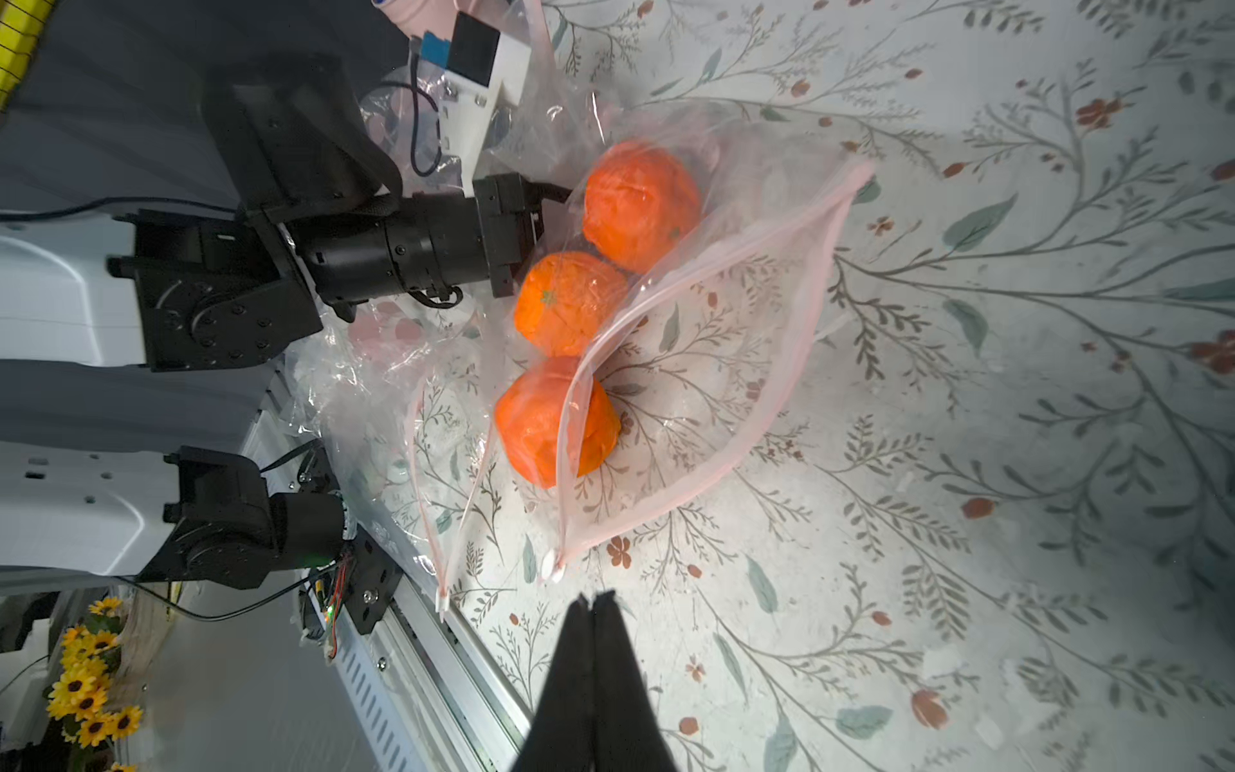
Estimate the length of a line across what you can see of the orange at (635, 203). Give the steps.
Real span ≈ 6.7 cm
Endpoints: (593, 243), (680, 162)
Span in the image = √((680 - 593)² + (243 - 162)²) = 119 px
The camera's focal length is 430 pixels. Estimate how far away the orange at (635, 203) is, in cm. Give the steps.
Depth = focal length × real span / span in the image = 430 × 6.7 / 119 = 24.2 cm
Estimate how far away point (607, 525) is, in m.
0.275
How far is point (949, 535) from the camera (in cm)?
18.7
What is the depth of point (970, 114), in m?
0.218
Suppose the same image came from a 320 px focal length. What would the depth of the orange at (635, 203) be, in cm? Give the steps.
Depth = focal length × real span / span in the image = 320 × 6.7 / 119 = 18.0 cm
